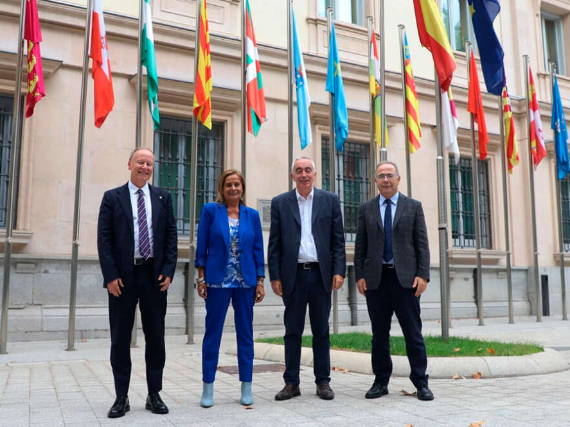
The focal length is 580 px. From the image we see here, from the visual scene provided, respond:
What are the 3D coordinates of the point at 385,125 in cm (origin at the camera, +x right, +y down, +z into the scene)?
(196, -173, 1142)

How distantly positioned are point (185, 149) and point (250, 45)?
2.92m

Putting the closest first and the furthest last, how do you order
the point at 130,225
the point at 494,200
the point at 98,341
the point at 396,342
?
the point at 130,225
the point at 396,342
the point at 98,341
the point at 494,200

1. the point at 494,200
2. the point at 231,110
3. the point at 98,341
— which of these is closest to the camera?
the point at 98,341

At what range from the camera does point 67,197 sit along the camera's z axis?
35.9 ft

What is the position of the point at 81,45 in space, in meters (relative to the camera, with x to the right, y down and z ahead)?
(-4.06, -3.35, 11.46)

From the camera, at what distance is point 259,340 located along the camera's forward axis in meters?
9.08

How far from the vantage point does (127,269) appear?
4647 mm

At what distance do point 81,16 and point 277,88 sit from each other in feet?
14.9

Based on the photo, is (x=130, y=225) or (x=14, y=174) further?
(x=14, y=174)

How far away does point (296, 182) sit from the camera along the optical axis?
549 cm

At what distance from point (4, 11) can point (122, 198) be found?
25.8ft

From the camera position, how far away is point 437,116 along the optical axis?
8.37m

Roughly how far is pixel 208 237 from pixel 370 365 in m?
2.67

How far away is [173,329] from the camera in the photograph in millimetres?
11333

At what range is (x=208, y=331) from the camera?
4986 mm

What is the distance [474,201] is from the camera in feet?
45.2

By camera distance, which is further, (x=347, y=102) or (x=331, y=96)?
(x=347, y=102)

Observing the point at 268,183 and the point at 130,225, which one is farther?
the point at 268,183

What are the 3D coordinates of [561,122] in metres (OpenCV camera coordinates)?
(7.23, -2.36, 15.32)

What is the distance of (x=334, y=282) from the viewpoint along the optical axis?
17.5 ft

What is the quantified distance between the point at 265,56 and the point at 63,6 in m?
4.49

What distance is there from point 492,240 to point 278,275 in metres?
13.1
